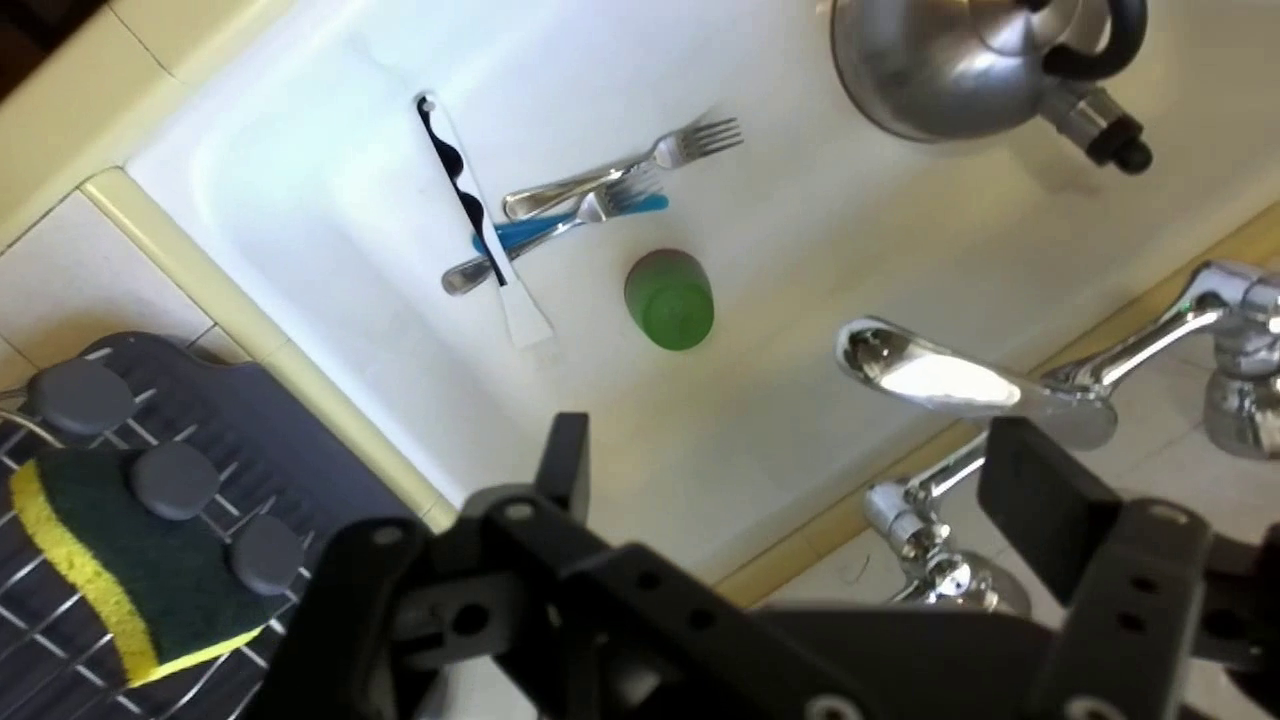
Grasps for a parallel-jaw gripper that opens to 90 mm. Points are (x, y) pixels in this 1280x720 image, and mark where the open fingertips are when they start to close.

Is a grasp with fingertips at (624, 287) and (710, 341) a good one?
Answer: Yes

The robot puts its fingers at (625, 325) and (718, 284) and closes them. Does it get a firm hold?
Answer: Yes

